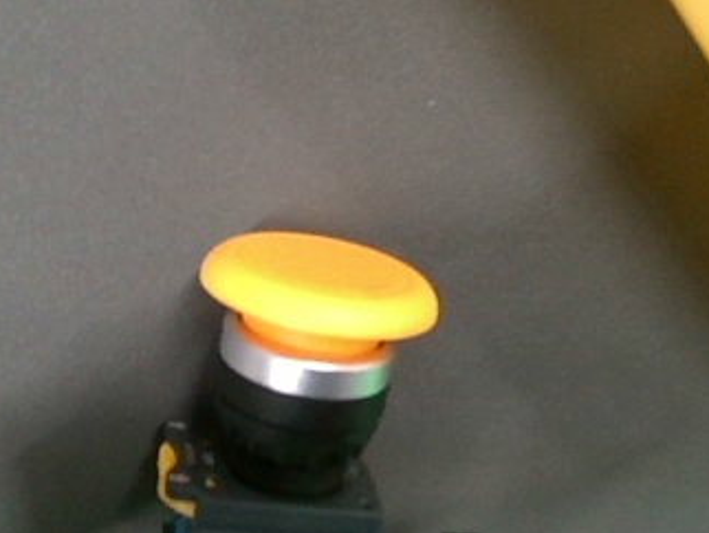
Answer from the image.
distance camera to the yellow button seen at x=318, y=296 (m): 0.123
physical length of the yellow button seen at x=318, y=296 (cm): 3.7
